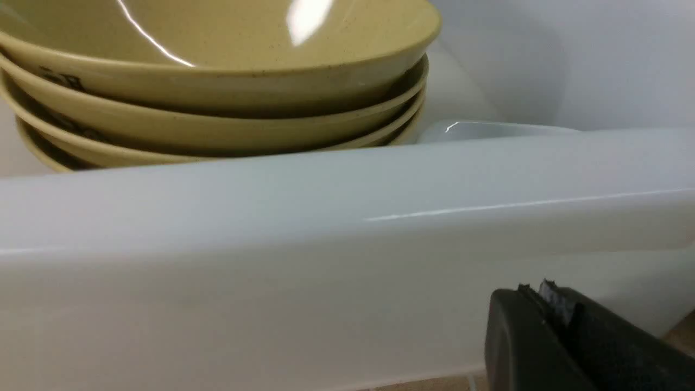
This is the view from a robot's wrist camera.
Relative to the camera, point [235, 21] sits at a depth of 0.335 m.
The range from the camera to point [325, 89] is 0.190 m.
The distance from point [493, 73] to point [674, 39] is 0.198 m.
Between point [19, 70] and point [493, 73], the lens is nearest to point [19, 70].
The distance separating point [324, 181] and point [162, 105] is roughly 0.093 m.
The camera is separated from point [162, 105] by 0.177 m.
